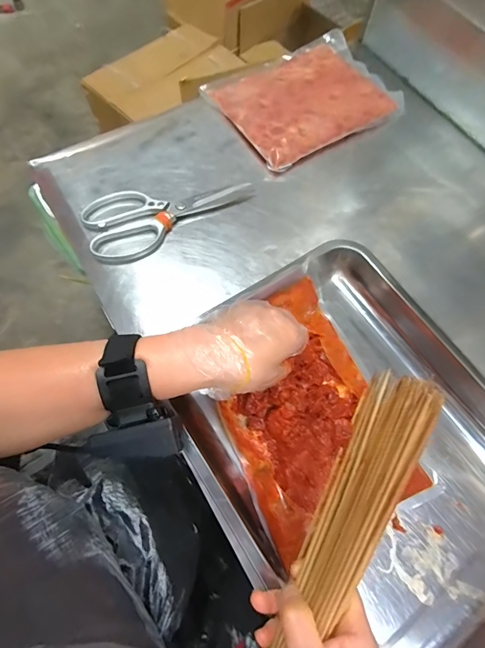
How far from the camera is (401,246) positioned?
0.490 meters

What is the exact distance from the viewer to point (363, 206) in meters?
0.510

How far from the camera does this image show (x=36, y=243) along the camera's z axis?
1.253 m

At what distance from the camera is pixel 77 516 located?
239 millimetres

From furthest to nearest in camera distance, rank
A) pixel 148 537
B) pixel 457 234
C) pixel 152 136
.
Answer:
pixel 152 136, pixel 457 234, pixel 148 537

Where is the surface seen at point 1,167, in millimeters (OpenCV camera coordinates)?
(-905, -587, 1378)

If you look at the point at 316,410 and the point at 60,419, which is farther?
the point at 316,410

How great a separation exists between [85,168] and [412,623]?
0.653 meters

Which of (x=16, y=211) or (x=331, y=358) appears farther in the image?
(x=16, y=211)

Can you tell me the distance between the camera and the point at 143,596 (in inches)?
12.00

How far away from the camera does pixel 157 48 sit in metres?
1.278

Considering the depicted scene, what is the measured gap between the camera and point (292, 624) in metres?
0.235

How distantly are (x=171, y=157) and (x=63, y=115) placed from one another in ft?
4.556

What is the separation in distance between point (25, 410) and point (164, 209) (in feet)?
1.022

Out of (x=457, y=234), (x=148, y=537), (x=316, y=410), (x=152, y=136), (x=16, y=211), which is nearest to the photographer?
(x=148, y=537)

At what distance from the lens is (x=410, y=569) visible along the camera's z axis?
348 millimetres

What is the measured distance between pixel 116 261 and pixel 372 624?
462 mm

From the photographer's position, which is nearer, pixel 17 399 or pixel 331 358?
pixel 17 399

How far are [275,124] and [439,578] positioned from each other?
579mm

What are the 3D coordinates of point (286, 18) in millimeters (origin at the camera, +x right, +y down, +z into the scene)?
(168, -1158, 1391)

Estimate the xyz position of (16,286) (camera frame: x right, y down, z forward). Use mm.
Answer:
(-748, -125, 1215)

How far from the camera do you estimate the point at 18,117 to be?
153.5 cm

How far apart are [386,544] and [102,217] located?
490mm
